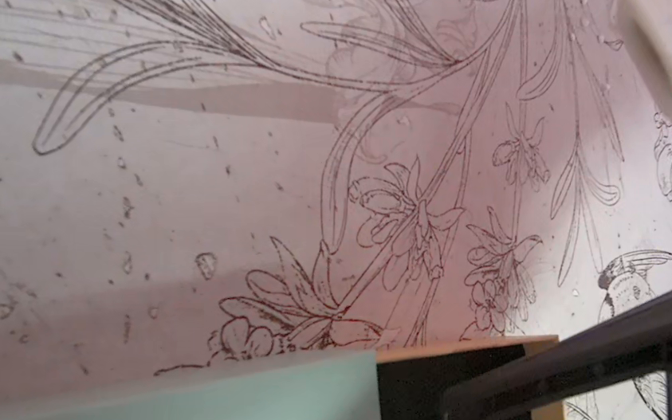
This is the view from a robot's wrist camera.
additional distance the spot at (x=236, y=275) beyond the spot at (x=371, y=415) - 3cm
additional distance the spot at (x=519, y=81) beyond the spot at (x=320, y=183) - 7cm
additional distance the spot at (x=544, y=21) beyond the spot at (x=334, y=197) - 9cm
